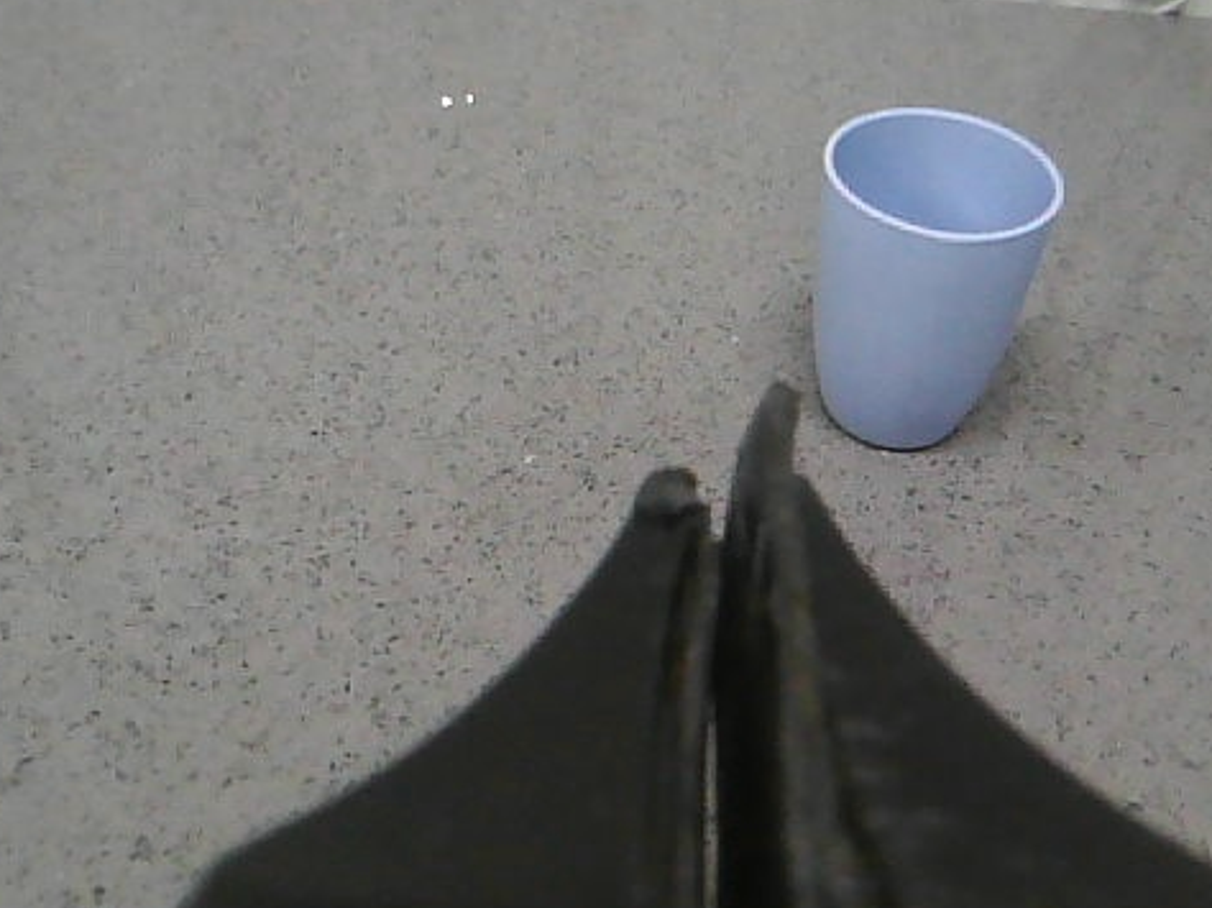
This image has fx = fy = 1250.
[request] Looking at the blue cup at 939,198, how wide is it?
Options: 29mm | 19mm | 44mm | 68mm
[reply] 68mm
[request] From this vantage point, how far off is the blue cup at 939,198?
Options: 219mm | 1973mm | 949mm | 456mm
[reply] 456mm
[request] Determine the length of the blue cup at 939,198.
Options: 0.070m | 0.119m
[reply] 0.119m
